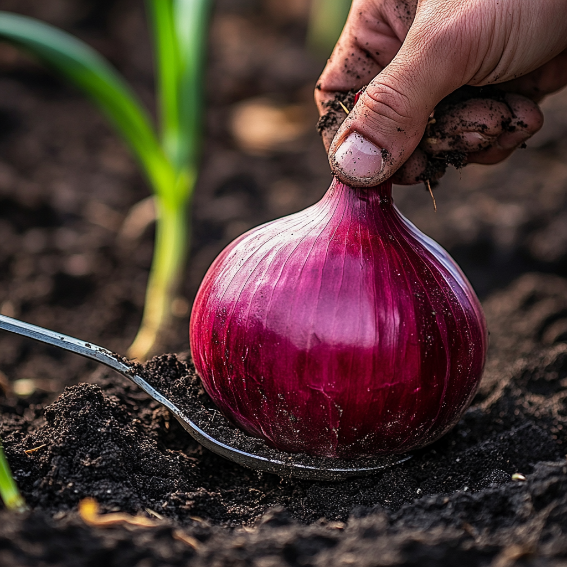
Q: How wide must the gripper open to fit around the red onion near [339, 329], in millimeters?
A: 85 millimeters
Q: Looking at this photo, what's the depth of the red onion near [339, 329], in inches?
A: 10.4 inches
